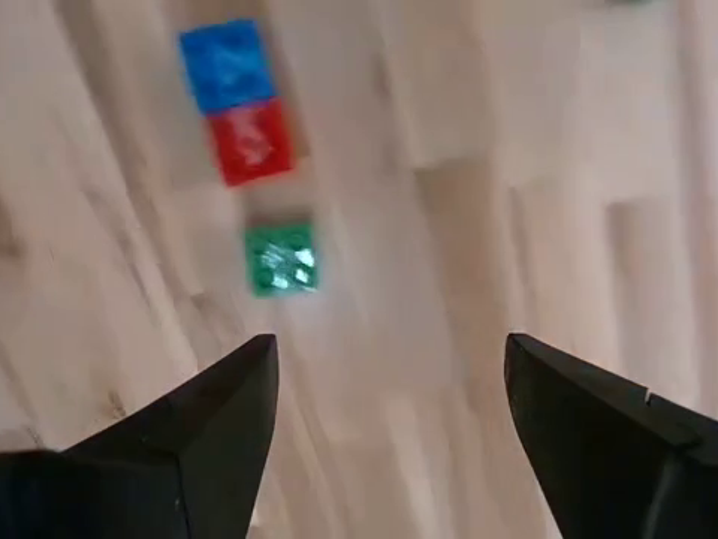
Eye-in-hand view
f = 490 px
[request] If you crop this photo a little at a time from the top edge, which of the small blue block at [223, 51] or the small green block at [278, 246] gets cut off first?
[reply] the small blue block
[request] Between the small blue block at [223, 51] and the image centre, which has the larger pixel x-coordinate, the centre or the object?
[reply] the centre
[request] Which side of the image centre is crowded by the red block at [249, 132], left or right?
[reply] left
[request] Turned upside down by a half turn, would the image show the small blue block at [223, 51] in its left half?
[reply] no
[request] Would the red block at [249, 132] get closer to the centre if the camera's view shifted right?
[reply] no
